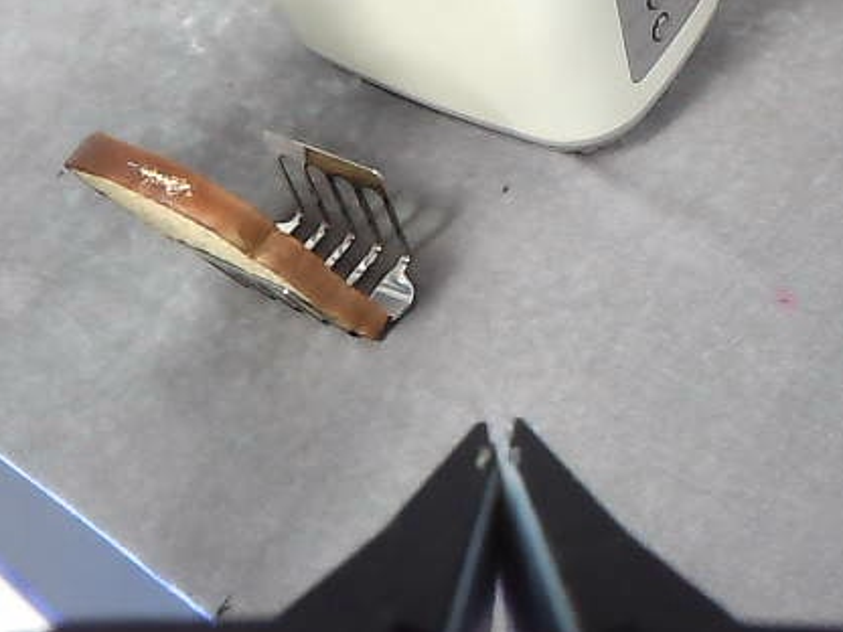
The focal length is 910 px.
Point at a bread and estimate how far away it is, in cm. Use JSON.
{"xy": [181, 201], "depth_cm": 36.4}
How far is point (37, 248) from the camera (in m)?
0.560
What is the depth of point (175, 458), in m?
0.463
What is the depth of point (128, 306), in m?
0.519
